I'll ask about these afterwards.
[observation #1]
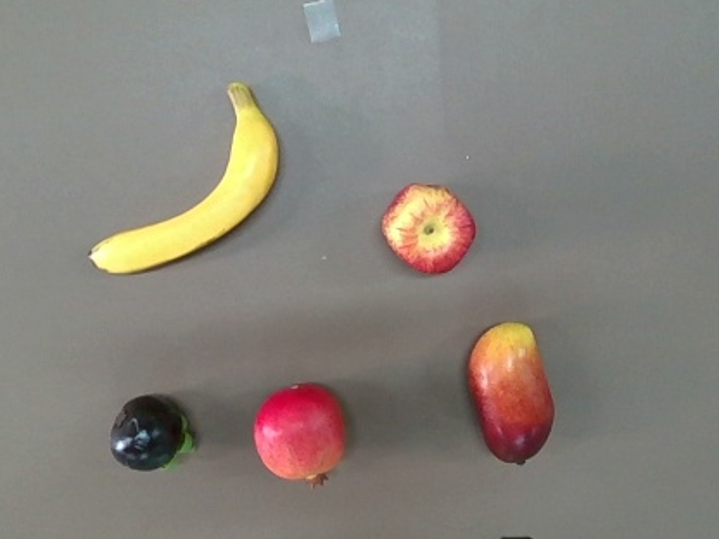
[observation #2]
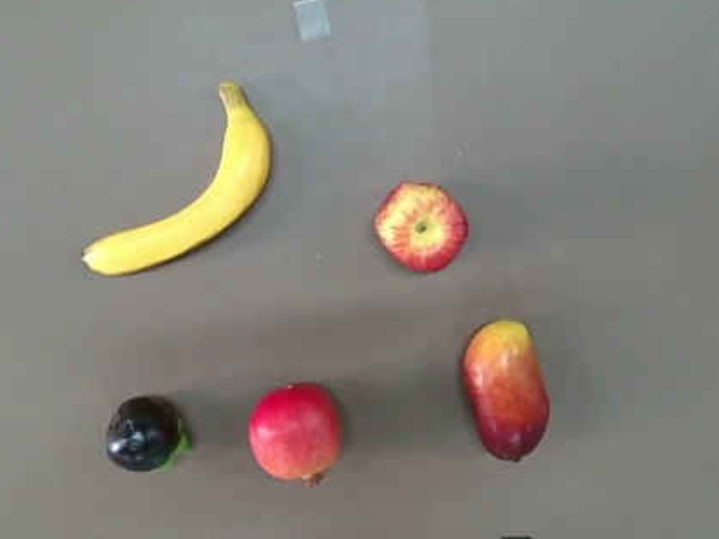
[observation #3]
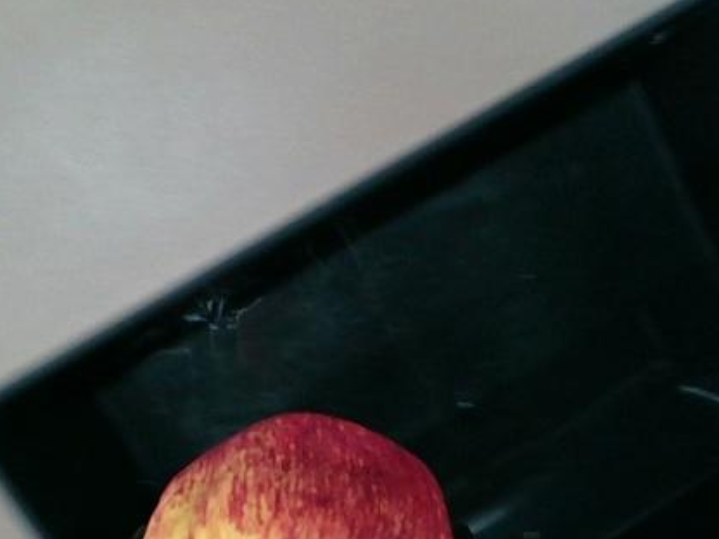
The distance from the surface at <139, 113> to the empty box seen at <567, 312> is 0.227 m.
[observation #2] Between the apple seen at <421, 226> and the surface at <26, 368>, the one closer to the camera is the apple seen at <421, 226>.
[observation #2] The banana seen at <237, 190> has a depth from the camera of 0.531 m.
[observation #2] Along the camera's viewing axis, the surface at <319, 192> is 0.563 m out.
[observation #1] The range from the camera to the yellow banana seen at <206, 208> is 0.535 m.
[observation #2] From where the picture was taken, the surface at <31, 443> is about 0.598 m away.
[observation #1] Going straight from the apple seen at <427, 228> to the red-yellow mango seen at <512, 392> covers 0.154 m.
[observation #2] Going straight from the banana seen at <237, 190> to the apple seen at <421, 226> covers 0.147 m.
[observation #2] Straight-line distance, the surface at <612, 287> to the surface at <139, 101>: 0.428 m.
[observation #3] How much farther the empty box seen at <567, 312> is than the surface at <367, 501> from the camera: 0.218 m.
